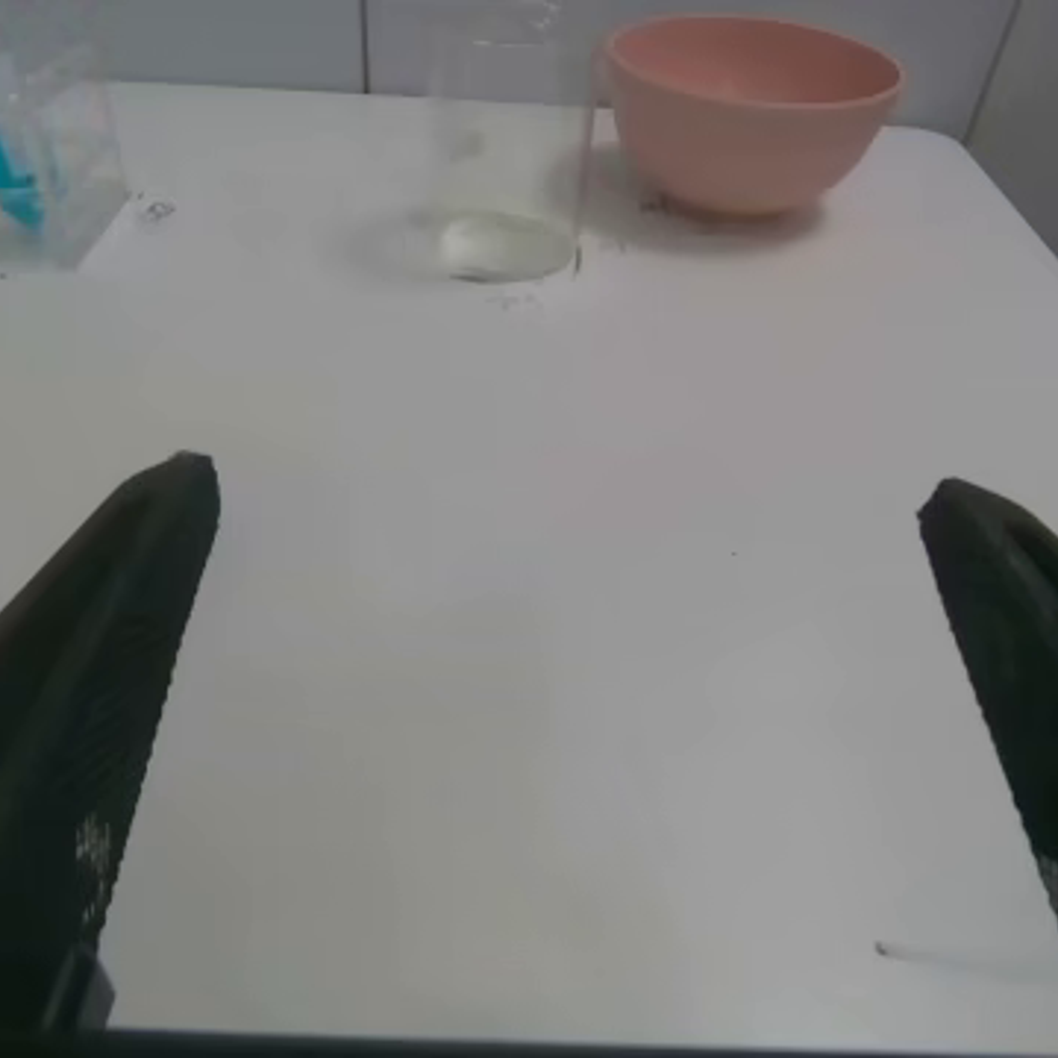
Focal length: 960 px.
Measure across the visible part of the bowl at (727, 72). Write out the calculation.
True size ≈ 12.8 cm
Edge pixels: (615, 116), (886, 116)
Size in pixels = 886 − 615 = 271 px
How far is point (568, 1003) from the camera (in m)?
0.211
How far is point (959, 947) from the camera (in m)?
0.224
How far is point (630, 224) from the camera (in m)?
0.501
